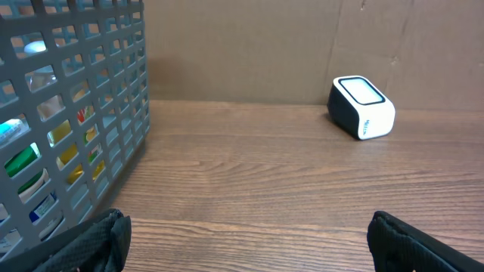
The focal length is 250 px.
What translation, sideways and vertical only, points the jaws at the grey basket at (108, 60)? Answer: Left by 14.1 cm / up by 3.1 cm.
How far ahead along the tool axis is the grey basket at (108, 60) from the TCP? Answer: 19.4 cm.
